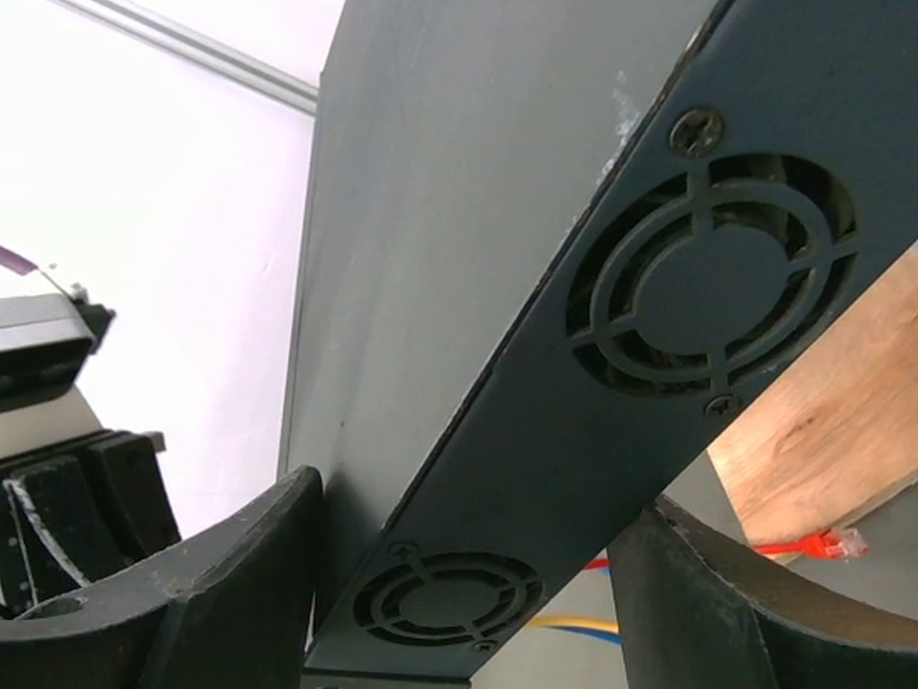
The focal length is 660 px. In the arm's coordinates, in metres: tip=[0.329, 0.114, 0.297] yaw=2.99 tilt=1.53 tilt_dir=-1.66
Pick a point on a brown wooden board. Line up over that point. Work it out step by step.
Brown wooden board: at (913, 376)
Where the gripper would land: (468, 479)
Offset right in the image ≈ 0.004 m
Offset up in the image ≈ 0.133 m
Image right, in the arm's axes = (cos(yaw), sin(yaw)) = (cos(2.99), sin(2.99)) = (-0.989, 0.151)
Image up, in the arm's axes = (-sin(yaw), cos(yaw)) = (-0.151, -0.989)
Move = offset right × image right + offset up × image up = 0.004 × (-0.989, 0.151) + 0.133 × (-0.151, -0.989) = (-0.024, -0.131) m
New position = tip + move = (0.329, 0.114) + (-0.024, -0.131) = (0.305, -0.017) m
Distance to move = √((-0.024)² + (-0.131)²) = 0.133 m
Lined up before moving (within 0.02 m)? 0.133 ≥ 0.02, so no
